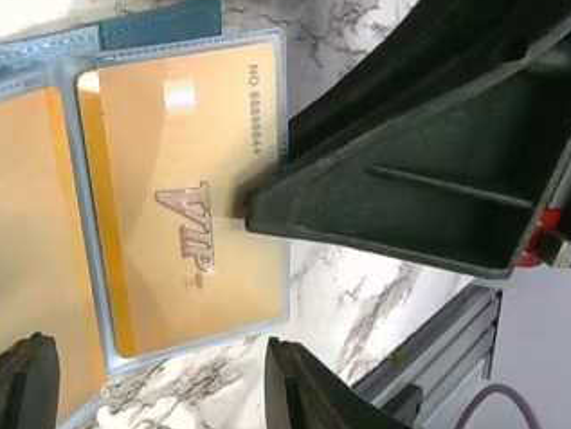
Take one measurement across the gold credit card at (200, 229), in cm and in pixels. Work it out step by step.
Real size ≈ 8.3 cm
Endpoints: (174, 57), (216, 334)
Size in the image = √((216 − 174)² + (334 − 57)²) = 280 px
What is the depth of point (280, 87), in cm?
19.1
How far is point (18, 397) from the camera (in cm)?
12.1
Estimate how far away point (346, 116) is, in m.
0.20
